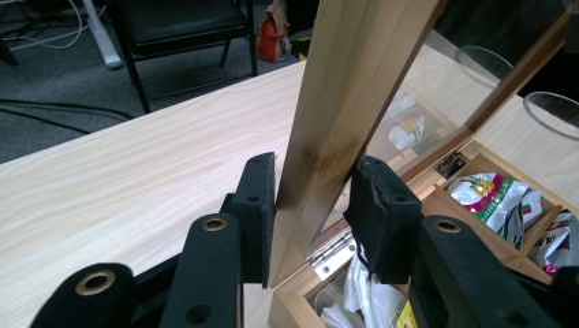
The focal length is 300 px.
Query: If I'm looking through this camera, how far away is the tea bags at <492, 196>? No need to be exact. Reply in plain English.
Result: I'd estimate 10 in.
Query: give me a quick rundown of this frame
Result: A black two-finger gripper is at the raised edge of a wooden box lid with a clear panel, with small packets in the box's compartments and a light wood table around it.
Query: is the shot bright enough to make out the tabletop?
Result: Yes, the tabletop is well lit and its pale wood grain is easy to see.
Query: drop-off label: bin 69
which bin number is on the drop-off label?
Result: The drop-off label says bin 69.
Query: What's the distance between the spot at <193, 60> and the tea bags at <492, 196>? No need to be exact. Reply in plain English.
Result: It comes to 61 in.
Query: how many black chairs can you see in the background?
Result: There is one black chair, only partly in view.
Query: Can you tell me which is farther away, the spot at <58, 204> or the spot at <22, 141>? Reply in plain English.
Result: I'd go with the spot at <22, 141>.
